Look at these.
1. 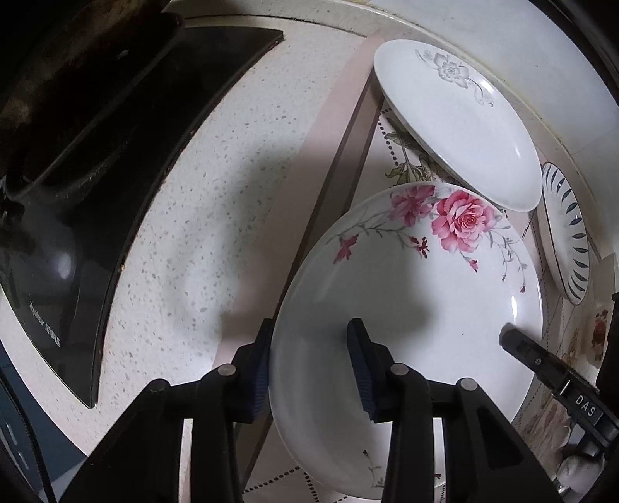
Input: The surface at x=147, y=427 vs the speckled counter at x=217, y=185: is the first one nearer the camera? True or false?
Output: True.
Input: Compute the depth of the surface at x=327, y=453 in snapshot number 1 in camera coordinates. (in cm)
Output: 9.2 centimeters.
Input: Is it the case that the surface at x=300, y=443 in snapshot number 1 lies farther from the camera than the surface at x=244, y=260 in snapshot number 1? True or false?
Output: False.
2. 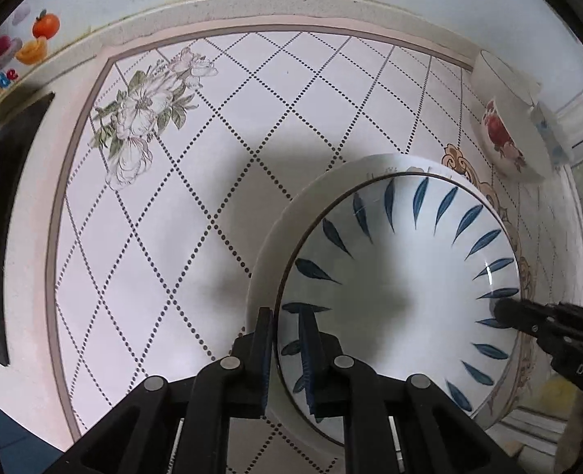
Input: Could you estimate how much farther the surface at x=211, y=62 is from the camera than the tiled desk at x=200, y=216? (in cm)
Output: 4.6 centimeters.
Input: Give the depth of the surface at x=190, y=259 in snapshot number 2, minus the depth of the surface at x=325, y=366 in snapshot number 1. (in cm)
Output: 7.1 centimeters.
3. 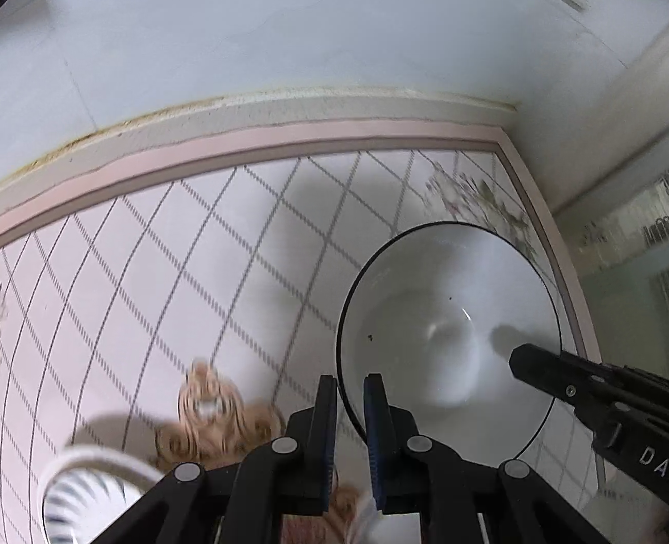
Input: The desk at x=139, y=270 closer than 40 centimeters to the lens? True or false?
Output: True.
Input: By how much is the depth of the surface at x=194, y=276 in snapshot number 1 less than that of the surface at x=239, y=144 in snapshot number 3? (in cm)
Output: 21.5 centimeters.
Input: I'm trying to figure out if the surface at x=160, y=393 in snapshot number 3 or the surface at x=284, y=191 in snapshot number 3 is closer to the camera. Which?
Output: The surface at x=160, y=393 in snapshot number 3.
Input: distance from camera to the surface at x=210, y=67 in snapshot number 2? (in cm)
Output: 23.7 centimeters.
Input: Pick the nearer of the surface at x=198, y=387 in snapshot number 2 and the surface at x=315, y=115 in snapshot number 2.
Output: The surface at x=198, y=387 in snapshot number 2.
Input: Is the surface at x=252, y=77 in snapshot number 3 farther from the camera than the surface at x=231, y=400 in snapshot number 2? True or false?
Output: True.
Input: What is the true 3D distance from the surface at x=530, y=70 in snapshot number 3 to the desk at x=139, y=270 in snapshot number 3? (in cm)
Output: 53.0 centimeters.
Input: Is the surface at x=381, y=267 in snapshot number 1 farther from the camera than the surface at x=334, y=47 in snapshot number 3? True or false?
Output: False.
